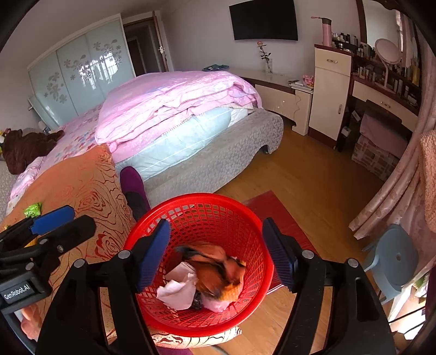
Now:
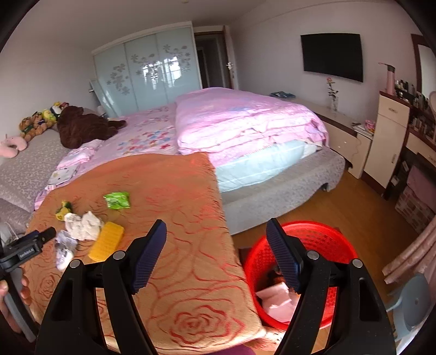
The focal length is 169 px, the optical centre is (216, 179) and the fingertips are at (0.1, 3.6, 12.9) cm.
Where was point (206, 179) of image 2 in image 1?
[95, 171]
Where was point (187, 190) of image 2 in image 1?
[77, 187]
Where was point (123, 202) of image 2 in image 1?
[36, 212]
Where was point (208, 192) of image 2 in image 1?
[91, 184]
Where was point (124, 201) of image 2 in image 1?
[37, 211]
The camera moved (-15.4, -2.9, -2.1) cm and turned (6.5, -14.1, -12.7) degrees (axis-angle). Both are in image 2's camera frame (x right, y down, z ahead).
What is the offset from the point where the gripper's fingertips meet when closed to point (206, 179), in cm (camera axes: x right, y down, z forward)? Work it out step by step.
Same point in image 1: (95, 171)
Lens distortion: too large to triangulate
Depth ≈ 36.2 cm
Right of the camera ≈ -2.0 cm
Down from the camera ≈ -0.2 cm
Offset = (right, down, depth) − fingertips = (-2.0, -0.2, 36.2) − (0.1, 3.6, 12.9) = (-2.1, -3.8, 23.3) cm
Between the fingers? no
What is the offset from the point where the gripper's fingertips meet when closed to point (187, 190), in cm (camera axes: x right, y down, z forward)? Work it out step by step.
Same point in image 1: (77, 187)
Lens distortion: too large to triangulate
Depth ≈ 33.2 cm
Right of the camera = (x − centre x) × depth / focal length = (187 − 216) × 33.2 / 169 = -5.7 cm
Down from the camera = (y − centre y) × depth / focal length = (190 − 179) × 33.2 / 169 = 2.2 cm
Offset = (right, down, depth) − fingertips = (-5.7, 2.2, 33.2) − (0.1, 3.6, 12.9) = (-5.8, -1.4, 20.3) cm
Between the fingers? no
